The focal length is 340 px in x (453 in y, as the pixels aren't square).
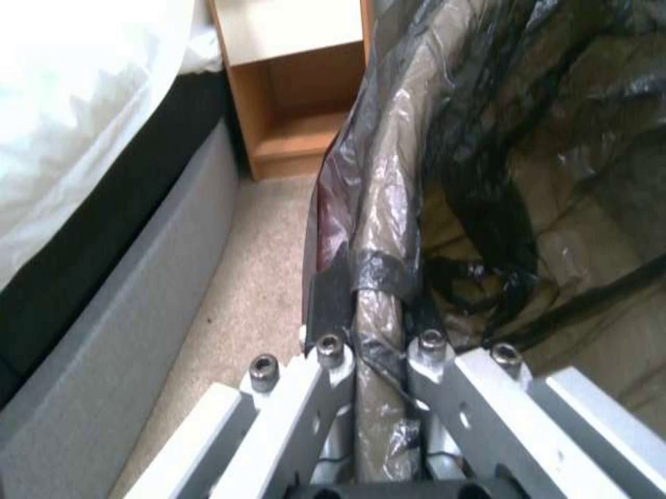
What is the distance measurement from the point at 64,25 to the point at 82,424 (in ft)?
1.303

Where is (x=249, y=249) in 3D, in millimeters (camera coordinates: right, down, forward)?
(-217, -3, 885)

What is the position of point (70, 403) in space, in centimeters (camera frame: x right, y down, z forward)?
(-34.9, 15.3, 44.3)

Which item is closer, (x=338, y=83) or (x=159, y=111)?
(x=159, y=111)

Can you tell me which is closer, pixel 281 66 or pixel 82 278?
pixel 82 278

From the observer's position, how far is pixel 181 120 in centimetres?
72.4

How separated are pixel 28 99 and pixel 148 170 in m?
0.237

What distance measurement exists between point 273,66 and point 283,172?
0.343m

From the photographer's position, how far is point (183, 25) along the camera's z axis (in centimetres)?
60.5

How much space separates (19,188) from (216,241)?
460 mm

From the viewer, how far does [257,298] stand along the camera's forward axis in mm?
768

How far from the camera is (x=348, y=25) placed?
0.849 meters

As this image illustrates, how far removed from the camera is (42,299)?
0.424 metres

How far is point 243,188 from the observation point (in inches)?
42.65

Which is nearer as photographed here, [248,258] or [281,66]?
[248,258]

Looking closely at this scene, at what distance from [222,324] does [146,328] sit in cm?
17.6

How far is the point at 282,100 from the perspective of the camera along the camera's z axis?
1.306 metres

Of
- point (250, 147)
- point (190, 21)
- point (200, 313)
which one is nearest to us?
point (190, 21)

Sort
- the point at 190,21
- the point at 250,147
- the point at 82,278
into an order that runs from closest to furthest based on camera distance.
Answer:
the point at 82,278 → the point at 190,21 → the point at 250,147

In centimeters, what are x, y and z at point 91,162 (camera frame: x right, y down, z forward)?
(-33.1, -9.1, 46.0)

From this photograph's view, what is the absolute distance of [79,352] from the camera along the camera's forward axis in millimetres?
456

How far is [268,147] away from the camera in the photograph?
1.130m

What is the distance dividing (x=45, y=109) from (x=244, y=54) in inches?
23.79
